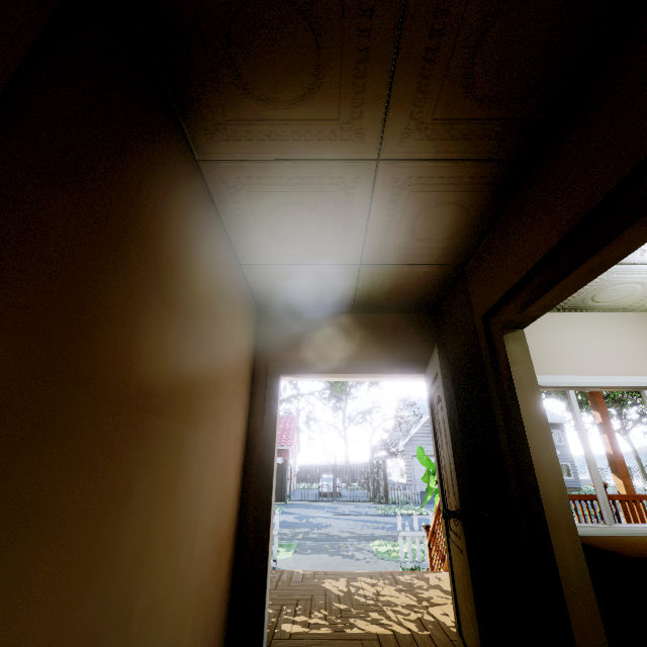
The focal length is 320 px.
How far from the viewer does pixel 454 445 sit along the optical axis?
6.88 ft

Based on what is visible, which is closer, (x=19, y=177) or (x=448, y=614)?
(x=19, y=177)

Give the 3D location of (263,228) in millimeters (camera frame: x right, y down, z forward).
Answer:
(-426, -670, 2293)

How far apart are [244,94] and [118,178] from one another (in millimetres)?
728

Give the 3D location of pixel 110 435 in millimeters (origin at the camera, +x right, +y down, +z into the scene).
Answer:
(-709, 372, 1078)

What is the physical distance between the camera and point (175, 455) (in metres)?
1.54

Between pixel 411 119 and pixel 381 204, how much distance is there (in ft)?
1.83

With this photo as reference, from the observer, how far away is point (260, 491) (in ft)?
9.19

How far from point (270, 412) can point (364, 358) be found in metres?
1.07

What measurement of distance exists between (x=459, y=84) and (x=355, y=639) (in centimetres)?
380

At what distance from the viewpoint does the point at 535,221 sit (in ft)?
5.82

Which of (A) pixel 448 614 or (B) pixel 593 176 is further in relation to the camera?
(A) pixel 448 614

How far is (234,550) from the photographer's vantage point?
99.7 inches

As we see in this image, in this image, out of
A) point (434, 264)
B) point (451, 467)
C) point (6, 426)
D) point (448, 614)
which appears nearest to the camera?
point (6, 426)

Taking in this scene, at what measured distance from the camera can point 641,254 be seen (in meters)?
2.54

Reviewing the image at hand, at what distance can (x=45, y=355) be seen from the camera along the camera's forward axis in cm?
83

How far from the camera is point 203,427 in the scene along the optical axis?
190 centimetres

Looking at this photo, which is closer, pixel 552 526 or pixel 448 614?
pixel 552 526

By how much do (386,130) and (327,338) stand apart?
211 centimetres

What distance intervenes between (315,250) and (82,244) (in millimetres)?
1725

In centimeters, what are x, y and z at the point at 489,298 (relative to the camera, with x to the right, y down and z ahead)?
(116, -17, 226)

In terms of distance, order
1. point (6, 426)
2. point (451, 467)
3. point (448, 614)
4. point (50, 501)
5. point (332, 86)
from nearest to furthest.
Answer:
point (6, 426) → point (50, 501) → point (332, 86) → point (451, 467) → point (448, 614)

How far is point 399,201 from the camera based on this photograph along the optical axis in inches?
80.8
